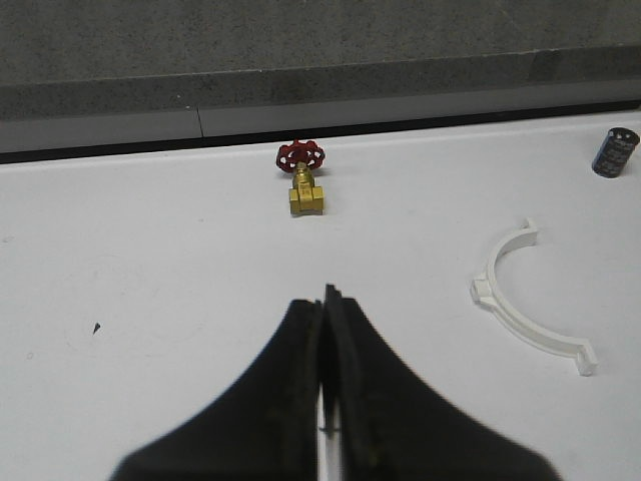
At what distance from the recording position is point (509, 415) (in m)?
0.357

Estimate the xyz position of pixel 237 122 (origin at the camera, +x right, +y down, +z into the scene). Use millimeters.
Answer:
(-96, -110, 568)

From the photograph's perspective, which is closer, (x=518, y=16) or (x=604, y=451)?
(x=604, y=451)

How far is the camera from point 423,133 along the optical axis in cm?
58.7

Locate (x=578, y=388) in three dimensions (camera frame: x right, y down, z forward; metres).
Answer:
(0.192, 0.127, 0.369)

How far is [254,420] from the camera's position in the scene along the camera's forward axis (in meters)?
0.069

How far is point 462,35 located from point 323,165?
0.210 metres

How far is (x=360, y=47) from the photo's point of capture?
0.534 metres

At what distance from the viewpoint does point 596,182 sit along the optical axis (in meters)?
0.521

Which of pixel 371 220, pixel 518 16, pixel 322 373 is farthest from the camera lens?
pixel 518 16

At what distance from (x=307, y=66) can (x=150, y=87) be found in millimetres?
163

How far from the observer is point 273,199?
0.514 m

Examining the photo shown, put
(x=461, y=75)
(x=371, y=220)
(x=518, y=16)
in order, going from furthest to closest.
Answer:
(x=518, y=16), (x=461, y=75), (x=371, y=220)

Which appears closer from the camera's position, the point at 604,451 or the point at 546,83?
the point at 604,451

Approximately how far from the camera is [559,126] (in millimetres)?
588

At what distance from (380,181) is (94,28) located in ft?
1.223

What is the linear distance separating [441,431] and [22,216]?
0.540 metres

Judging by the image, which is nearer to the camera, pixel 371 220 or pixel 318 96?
pixel 371 220

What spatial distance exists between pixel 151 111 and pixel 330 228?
0.767 ft

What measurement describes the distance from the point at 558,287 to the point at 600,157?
173 mm

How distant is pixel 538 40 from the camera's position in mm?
532

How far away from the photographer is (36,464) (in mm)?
338

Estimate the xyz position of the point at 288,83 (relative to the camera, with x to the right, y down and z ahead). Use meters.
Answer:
(-0.034, -0.143, 0.522)
